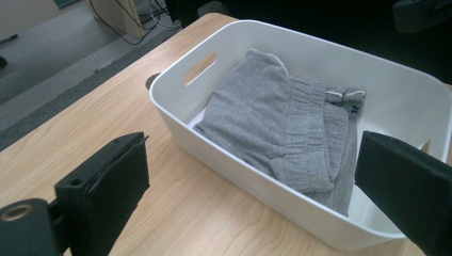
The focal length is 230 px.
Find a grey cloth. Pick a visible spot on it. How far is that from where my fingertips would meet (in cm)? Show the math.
Where the fingertips would meet: pixel (246, 143), depth ≈ 11.4 cm
Grey cloth: pixel (270, 121), depth ≈ 28.5 cm
Ahead = object depth - fingertip depth = 28.5 - 11.4 = 17.1 cm
Right of the fingertips ≈ 4.4 cm
Down from the fingertips ≈ -1.6 cm
Total distance = √(ahead² + right² + down²) = √(17.1² + 4.4² + (-1.6)²) = 17.7 cm
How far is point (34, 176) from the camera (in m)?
0.300
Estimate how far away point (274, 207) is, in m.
0.244
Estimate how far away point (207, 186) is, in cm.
28.2
